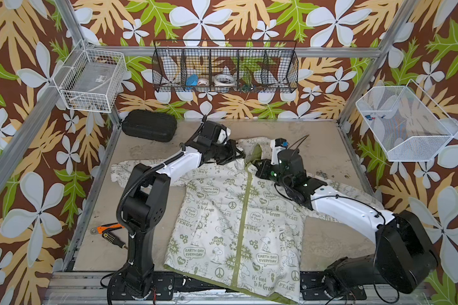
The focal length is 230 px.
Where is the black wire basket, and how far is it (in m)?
(272, 66), 0.994 m
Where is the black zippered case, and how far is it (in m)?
(160, 127), 1.135 m
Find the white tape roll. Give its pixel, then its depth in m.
(220, 79), 1.001 m
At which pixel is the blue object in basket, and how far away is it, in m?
(192, 80), 0.946 m
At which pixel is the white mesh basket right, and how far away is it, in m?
(409, 126), 0.828 m
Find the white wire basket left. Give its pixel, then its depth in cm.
(92, 79), 88.0 cm
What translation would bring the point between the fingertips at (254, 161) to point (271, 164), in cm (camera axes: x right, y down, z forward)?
3.9, 0.2, -9.5
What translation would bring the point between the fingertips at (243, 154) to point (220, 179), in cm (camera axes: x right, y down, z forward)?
-9.0, 10.9, 6.7
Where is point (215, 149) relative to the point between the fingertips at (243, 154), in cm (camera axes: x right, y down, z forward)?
-11.1, -2.3, -11.5
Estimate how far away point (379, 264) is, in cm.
46.8
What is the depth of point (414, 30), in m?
0.824
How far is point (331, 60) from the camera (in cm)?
101.2
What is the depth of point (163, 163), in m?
0.574
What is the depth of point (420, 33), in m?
0.792
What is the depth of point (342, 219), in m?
0.548
